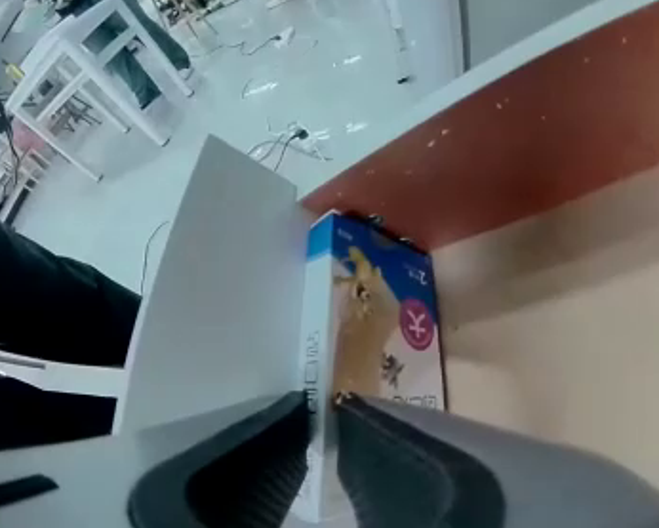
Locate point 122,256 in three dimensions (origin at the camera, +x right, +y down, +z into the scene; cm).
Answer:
(-90.0, -2.6, 107.8)

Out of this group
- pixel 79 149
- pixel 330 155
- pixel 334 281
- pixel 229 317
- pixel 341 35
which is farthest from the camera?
pixel 79 149

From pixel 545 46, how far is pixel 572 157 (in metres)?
0.056

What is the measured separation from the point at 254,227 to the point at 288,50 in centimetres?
173.7

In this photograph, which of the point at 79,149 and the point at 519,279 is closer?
the point at 519,279

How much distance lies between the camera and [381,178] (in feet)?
0.422

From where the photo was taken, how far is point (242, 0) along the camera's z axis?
2.542 m

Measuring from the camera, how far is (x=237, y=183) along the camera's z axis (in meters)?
0.127

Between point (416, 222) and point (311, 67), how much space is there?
138.2cm

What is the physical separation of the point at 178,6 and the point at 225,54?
1942 mm

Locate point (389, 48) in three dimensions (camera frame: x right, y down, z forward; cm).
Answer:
(26.8, -93.6, 104.7)

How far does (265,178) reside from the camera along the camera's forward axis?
140mm

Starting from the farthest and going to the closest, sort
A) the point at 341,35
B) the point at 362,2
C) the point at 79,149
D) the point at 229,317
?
1. the point at 79,149
2. the point at 362,2
3. the point at 341,35
4. the point at 229,317

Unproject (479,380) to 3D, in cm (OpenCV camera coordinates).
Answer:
(8.3, 6.5, 14.3)

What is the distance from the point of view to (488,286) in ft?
0.501

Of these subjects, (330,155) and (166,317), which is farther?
(330,155)

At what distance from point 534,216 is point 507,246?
2.3 centimetres

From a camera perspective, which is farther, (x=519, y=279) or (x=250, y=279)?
(x=519, y=279)

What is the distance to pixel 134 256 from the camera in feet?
3.430

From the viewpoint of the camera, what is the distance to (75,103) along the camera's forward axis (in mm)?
2008

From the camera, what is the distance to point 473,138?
4.07 inches

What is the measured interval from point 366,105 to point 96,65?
127.9cm

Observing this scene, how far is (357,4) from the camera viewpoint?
54.94 inches
